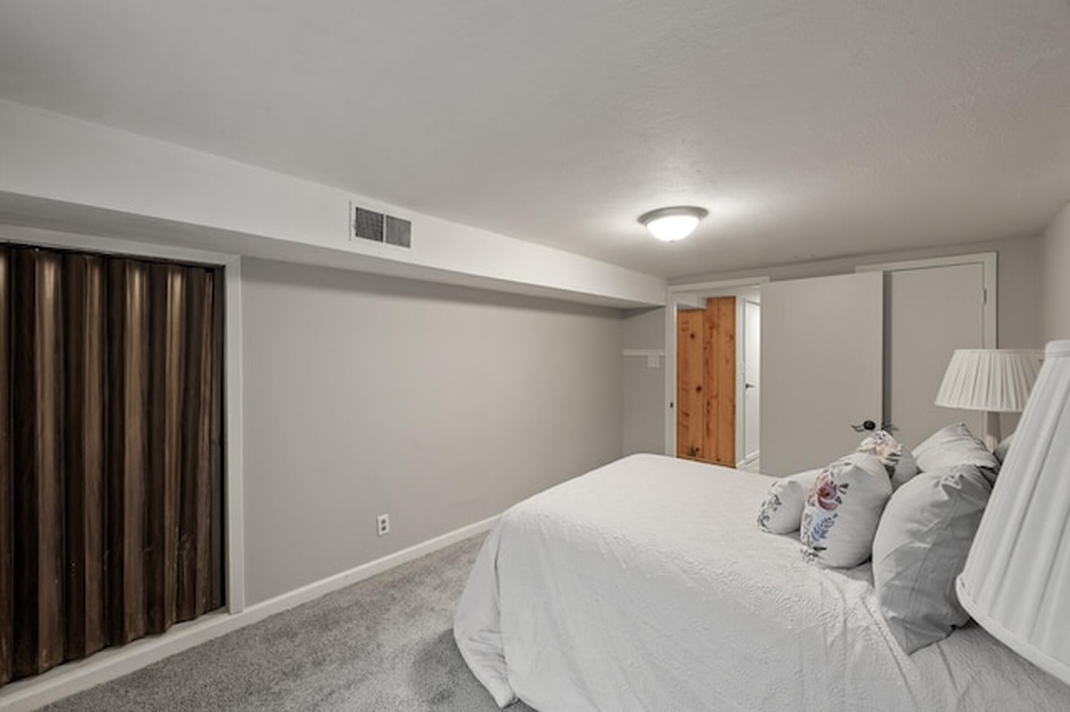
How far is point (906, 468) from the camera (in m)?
1.711
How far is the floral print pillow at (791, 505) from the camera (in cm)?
178.9
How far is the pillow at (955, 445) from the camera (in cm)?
170.1
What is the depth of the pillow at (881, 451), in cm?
183.3
